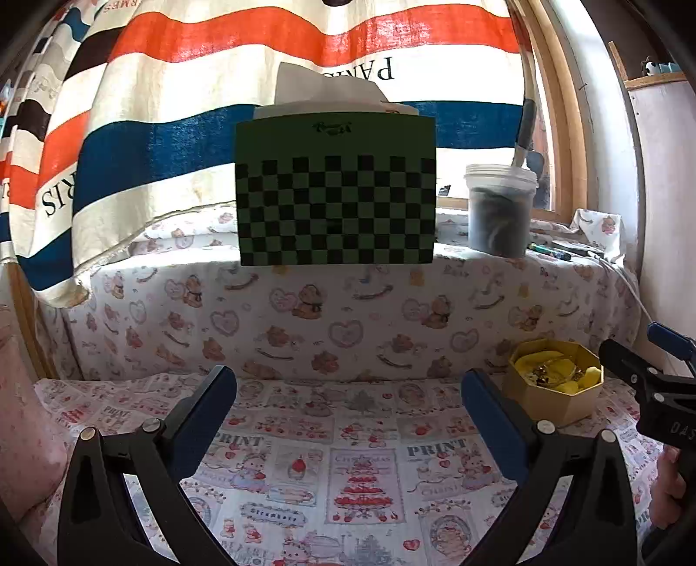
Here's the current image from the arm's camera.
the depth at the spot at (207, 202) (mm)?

~235 mm

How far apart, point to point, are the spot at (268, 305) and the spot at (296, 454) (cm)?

~14.4 cm

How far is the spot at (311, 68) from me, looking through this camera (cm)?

~26.4 cm

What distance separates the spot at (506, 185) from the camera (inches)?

~9.2 in

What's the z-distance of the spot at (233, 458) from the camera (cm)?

~17.1 cm

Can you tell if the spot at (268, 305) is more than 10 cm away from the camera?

yes

